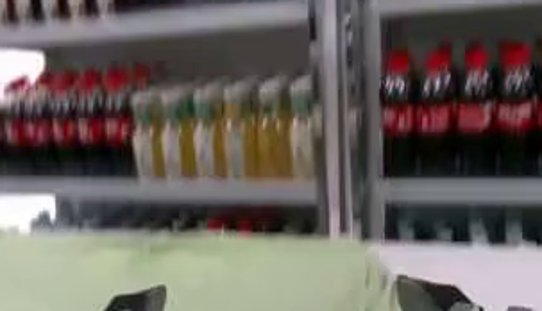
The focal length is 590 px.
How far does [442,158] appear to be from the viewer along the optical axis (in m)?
0.735

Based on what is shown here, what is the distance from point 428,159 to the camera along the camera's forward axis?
73.8cm

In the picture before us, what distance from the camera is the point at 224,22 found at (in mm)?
758

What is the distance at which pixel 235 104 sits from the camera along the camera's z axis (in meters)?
0.793

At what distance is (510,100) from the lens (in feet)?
2.283

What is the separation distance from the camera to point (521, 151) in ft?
2.322
